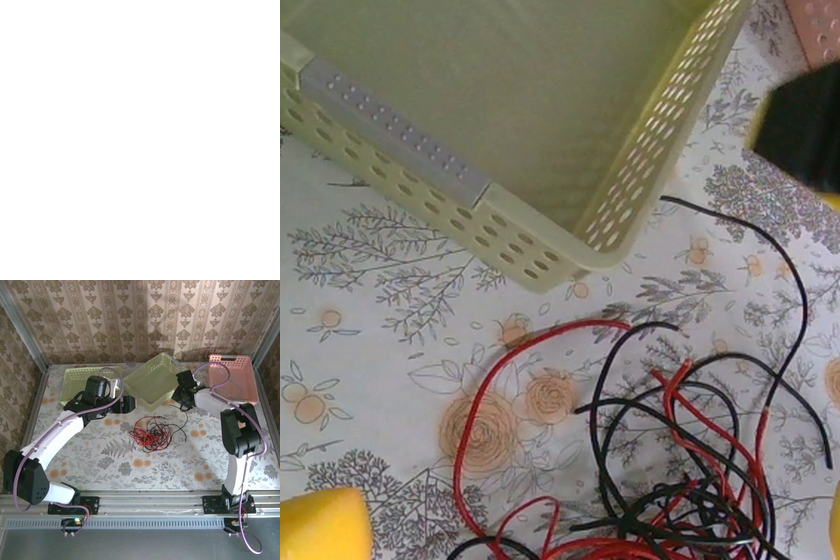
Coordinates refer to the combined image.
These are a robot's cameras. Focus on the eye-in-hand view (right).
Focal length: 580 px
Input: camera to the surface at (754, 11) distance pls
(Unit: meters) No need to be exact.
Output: about 0.48 m
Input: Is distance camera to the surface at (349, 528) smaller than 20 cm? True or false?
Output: true
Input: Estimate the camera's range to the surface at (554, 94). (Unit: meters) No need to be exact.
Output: about 0.36 m
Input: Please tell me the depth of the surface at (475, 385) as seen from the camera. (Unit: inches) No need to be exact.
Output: about 11 in
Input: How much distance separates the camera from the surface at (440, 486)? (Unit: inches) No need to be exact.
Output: about 11 in
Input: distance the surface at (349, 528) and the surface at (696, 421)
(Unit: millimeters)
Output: about 273 mm
